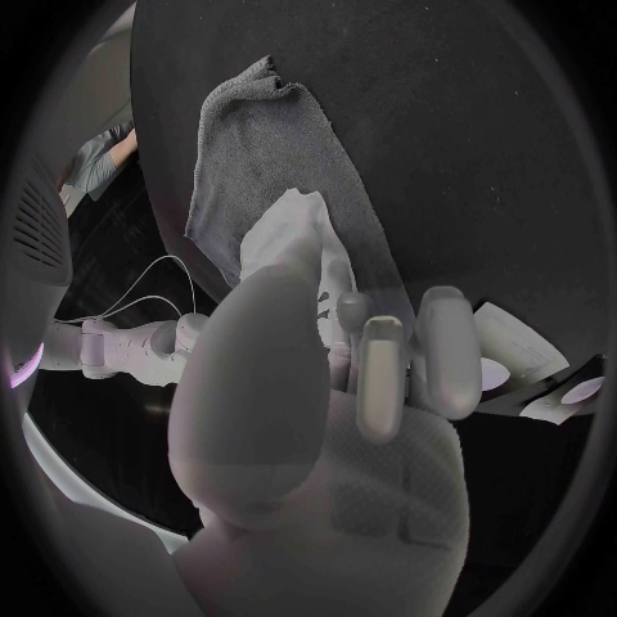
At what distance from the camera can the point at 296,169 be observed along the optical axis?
0.116m

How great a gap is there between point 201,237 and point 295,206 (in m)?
0.205

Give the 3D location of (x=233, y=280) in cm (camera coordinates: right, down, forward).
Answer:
(-14.8, -4.6, 31.8)

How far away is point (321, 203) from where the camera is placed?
12.7cm

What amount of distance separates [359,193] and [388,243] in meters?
0.041

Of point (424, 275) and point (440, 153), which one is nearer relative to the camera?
point (440, 153)

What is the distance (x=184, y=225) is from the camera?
26.2cm

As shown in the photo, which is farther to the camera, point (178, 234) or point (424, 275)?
point (178, 234)

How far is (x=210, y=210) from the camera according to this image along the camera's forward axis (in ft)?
0.624

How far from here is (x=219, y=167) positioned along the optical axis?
0.138 meters

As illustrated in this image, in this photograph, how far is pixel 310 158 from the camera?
0.349 feet

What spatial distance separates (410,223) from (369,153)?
4.9 cm

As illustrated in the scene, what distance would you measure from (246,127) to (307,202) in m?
0.071

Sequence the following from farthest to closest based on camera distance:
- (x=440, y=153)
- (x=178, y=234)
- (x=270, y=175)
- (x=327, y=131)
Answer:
(x=178, y=234) > (x=270, y=175) > (x=327, y=131) > (x=440, y=153)

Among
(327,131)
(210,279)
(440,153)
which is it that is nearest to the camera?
(440,153)

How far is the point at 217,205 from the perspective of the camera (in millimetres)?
178

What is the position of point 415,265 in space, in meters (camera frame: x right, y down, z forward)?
(0.088, -0.030, 0.128)

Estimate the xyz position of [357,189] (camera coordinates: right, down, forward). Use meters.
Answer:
(0.033, -0.068, 0.108)

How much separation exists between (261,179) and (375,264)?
0.384 feet

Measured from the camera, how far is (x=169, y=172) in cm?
17.4

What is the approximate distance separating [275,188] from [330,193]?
0.050 metres

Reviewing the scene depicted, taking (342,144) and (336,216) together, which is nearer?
(342,144)

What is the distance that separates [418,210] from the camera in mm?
99
